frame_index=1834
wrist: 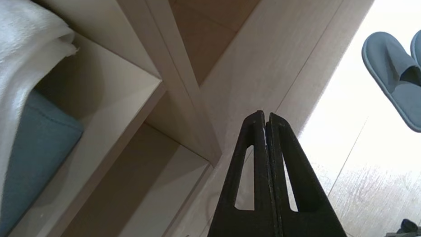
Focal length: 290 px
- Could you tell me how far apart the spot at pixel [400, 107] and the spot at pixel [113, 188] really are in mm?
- Straight line: 675 mm.
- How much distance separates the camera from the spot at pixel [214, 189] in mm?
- It's 656 mm away.
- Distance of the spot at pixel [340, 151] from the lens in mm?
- About 650 mm from the camera.
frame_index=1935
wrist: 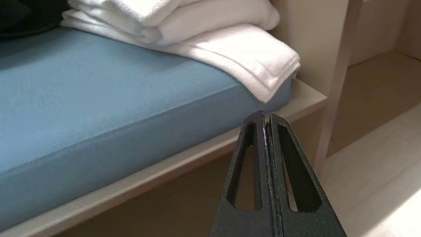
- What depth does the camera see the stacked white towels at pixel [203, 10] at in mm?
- Estimated at 492 mm.
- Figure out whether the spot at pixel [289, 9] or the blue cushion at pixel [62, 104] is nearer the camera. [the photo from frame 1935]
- The blue cushion at pixel [62, 104].
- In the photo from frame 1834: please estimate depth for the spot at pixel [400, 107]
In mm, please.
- About 660 mm from the camera.
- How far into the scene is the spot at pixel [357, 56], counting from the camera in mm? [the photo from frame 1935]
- I'd estimate 1435 mm.
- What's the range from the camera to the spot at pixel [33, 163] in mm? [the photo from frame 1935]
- Its depth is about 348 mm.
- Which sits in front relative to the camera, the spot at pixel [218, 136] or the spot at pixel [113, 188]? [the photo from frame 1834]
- The spot at pixel [113, 188] is nearer the lens.
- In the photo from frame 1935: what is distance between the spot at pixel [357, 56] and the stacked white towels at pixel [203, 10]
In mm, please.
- Around 1219 mm, point to point.
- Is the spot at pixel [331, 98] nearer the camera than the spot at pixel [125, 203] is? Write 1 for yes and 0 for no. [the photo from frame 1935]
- 1
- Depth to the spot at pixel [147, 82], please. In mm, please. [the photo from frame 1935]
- Roughly 444 mm.
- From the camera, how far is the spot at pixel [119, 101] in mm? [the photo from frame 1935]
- 414 mm, roughly.
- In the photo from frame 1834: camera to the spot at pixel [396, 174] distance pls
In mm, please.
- I'd say 616 mm.
